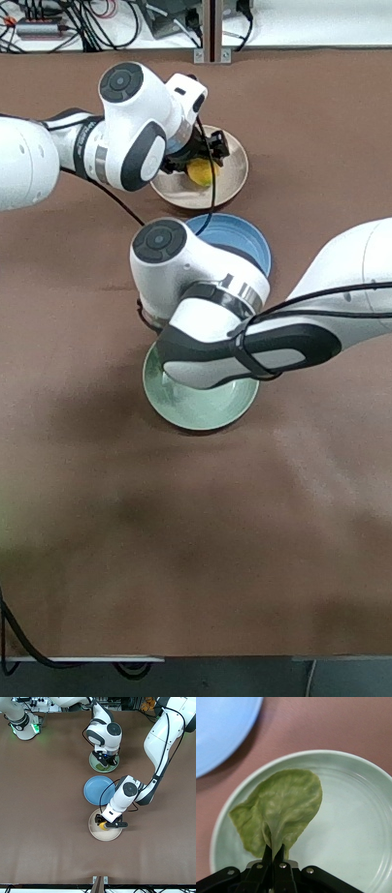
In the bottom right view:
(1) Is the leaf at column 281, row 809 more than 10 centimeters in width? Write 1 for yes and 0 for no.
Solution: 0
(2) Let me know the depth of the leaf at column 281, row 809. Roughly is fine.
Solution: around 15 centimeters
(3) In the real world, how long is the leaf at column 281, row 809? Roughly is fine.
Solution: around 9 centimeters
